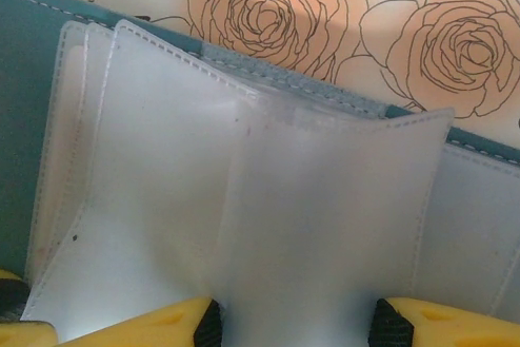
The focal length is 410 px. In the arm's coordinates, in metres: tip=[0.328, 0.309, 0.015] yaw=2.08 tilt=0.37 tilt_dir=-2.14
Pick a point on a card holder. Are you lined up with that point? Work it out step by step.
Card holder: at (0, 147)
Going straight down, the gripper lands at: (304, 313)
Error right in the picture ≈ -0.074 m
Error up in the picture ≈ 0.037 m
Picture right, in the arm's axes = (cos(yaw), sin(yaw)) = (cos(2.08), sin(2.08)) = (-0.487, 0.873)
Picture up, in the arm's axes = (-sin(yaw), cos(yaw)) = (-0.873, -0.487)
Move = error right × picture right + error up × picture up = -0.074 × (-0.487, 0.873) + 0.037 × (-0.873, -0.487) = (0.004, -0.083) m
Target = tip + move = (0.328, 0.309) + (0.004, -0.083) = (0.332, 0.226) m
Length of the move = √(0.004² + (-0.083)²) = 0.083 m
Lined up (within 0.02 m)? 0.083 ≥ 0.02, so no
